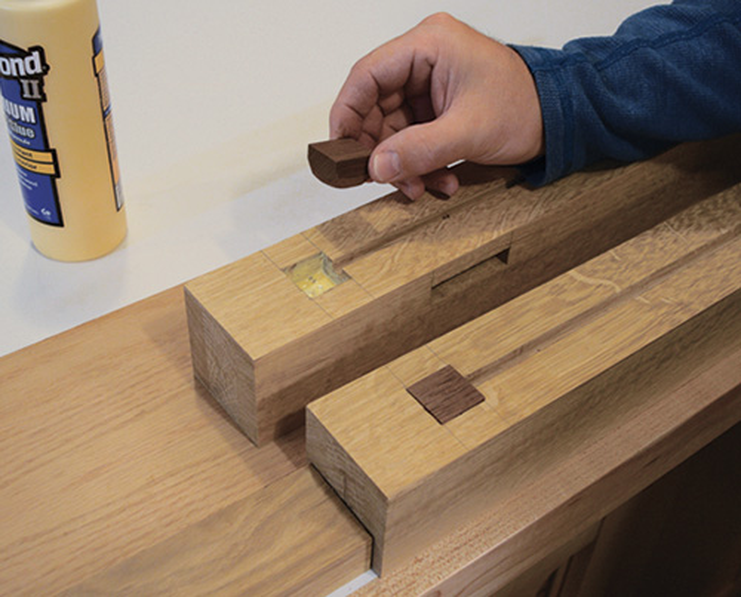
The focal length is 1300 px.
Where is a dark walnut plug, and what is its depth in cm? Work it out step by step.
Location: (340, 162)
Opposite edges: (308, 157), (366, 166)
Size in pixels = √((366 - 308)² + (166 - 157)²) = 59 px
Physical size ≈ 3.6 cm
Distance from the camera = focal length × physical size / size in pixels = 1300 × 3.6 / 59 = 79.3 cm
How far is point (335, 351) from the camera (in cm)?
76.2
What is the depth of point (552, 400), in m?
0.723
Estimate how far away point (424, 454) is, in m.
0.697
